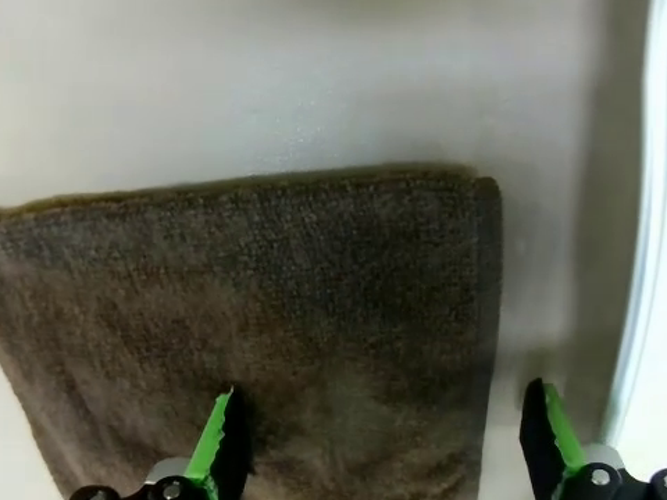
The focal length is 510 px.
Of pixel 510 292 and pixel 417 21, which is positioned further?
pixel 510 292

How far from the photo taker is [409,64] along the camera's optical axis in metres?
0.113

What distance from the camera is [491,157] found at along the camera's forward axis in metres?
0.119

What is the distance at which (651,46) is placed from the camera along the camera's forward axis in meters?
0.086

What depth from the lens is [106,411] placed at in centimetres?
14.7

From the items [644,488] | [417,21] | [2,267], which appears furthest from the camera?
[2,267]

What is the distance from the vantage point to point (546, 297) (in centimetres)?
13.1

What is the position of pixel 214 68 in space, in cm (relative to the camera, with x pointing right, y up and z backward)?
(-2.8, 4.4, -11.5)

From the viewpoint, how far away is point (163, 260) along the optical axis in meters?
0.128

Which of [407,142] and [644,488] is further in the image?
[407,142]

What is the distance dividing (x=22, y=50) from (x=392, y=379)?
0.139 m

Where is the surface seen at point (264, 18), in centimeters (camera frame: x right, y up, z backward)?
(-1.5, 5.5, -11.1)

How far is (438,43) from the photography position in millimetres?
111

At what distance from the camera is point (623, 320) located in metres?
0.132

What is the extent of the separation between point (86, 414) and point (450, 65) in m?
0.151

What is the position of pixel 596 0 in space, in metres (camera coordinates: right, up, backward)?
(0.066, 0.061, -0.103)

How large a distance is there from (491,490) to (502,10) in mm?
149

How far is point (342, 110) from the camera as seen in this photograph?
11.8 centimetres

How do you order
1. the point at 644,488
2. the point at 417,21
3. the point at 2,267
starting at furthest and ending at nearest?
the point at 2,267, the point at 417,21, the point at 644,488

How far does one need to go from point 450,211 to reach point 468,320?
31 mm

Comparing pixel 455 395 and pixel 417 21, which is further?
pixel 455 395

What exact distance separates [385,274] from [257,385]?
0.162 feet

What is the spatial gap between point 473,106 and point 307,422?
3.87 inches
